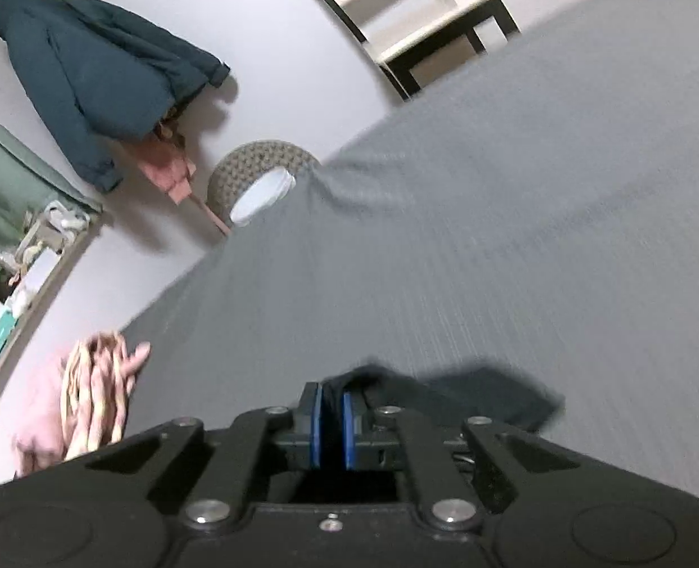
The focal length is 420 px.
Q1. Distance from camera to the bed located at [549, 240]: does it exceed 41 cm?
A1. no

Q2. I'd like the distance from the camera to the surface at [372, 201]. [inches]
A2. about 12.8 in

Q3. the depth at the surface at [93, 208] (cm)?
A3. about 104.4 cm

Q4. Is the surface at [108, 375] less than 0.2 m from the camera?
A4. no

